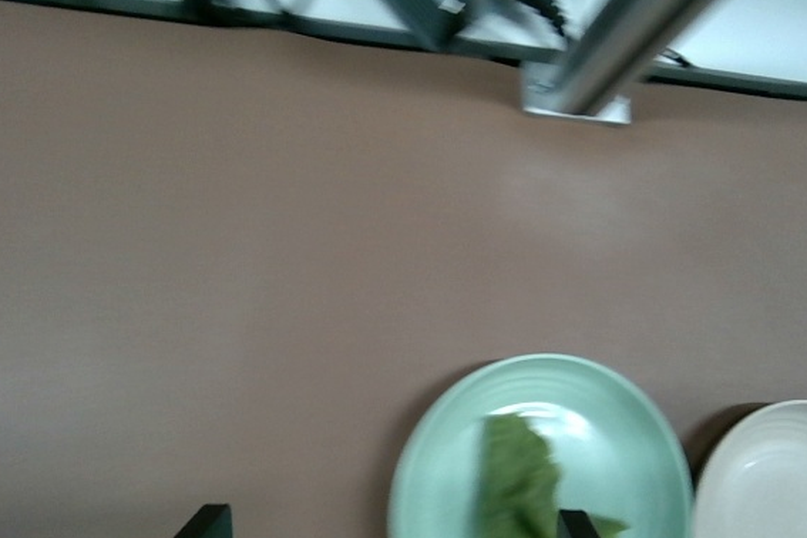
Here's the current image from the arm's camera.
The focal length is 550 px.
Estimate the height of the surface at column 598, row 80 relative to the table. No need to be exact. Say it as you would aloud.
Four centimetres

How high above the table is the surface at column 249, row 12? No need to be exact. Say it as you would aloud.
Zero centimetres

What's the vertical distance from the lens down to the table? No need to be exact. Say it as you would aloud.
Thirty-five centimetres

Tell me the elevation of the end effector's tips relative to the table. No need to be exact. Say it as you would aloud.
Eighteen centimetres

